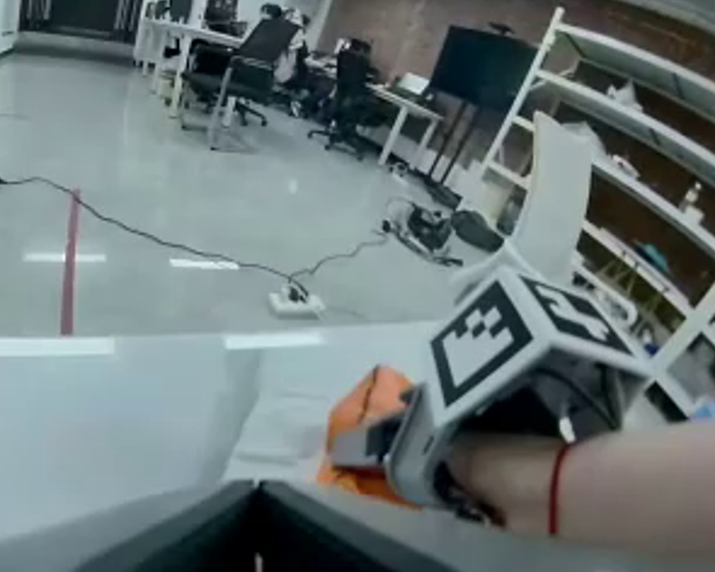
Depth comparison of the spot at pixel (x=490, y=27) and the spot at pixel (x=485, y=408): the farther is the spot at pixel (x=490, y=27).
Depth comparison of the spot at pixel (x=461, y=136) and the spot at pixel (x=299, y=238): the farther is the spot at pixel (x=461, y=136).
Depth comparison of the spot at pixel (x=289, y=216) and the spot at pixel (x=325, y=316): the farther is the spot at pixel (x=289, y=216).
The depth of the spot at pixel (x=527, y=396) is sixteen centimetres.
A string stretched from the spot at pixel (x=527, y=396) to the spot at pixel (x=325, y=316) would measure one hundred fourteen centimetres.
